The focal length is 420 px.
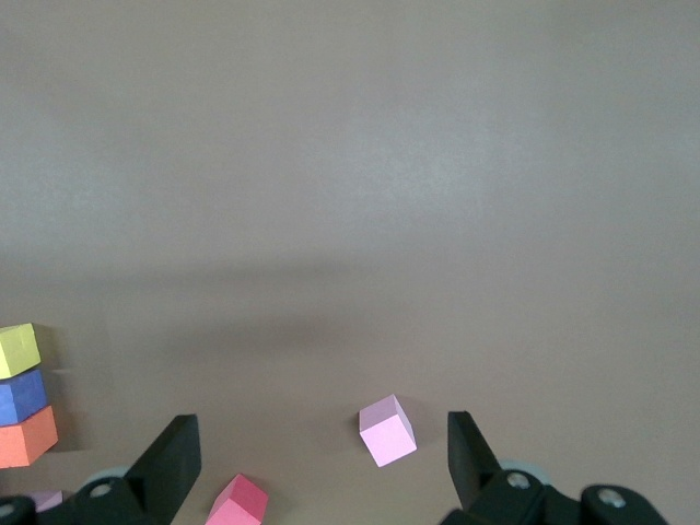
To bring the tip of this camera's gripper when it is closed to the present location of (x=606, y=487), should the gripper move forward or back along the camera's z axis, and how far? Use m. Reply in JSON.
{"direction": "back", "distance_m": 0.064}

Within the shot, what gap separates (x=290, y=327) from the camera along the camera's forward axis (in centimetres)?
62.3

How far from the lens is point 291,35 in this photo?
57.1cm

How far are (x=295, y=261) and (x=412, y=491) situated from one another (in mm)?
403

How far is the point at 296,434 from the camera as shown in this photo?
0.645 m

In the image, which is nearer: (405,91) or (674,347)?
(405,91)

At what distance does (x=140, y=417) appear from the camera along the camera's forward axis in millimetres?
643

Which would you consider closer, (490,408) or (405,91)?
(405,91)

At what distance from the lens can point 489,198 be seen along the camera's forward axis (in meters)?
0.599

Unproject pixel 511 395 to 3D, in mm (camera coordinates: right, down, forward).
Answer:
(240, 198, 636)

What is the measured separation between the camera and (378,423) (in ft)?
1.907

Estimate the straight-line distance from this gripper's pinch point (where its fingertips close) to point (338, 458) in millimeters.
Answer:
543

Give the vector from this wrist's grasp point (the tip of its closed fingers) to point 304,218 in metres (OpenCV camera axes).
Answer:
(-0.057, -0.125, 0.440)

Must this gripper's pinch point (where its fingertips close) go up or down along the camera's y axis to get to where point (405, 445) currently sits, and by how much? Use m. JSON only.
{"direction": "down", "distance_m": 0.191}

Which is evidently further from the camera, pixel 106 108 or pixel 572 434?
pixel 572 434

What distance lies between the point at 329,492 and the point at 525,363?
0.362 metres

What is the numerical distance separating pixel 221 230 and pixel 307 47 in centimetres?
27.9

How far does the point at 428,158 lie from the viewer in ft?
1.941

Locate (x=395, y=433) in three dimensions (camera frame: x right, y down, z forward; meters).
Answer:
(0.059, 0.233, 0.581)

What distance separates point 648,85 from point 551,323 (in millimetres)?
354

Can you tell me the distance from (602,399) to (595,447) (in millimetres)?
79

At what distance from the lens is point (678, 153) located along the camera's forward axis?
58.8 centimetres

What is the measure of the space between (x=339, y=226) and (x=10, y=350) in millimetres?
486

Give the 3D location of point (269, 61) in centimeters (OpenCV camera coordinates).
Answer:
(-11.3, -27.7, 57.5)

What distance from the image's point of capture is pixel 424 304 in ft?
2.028
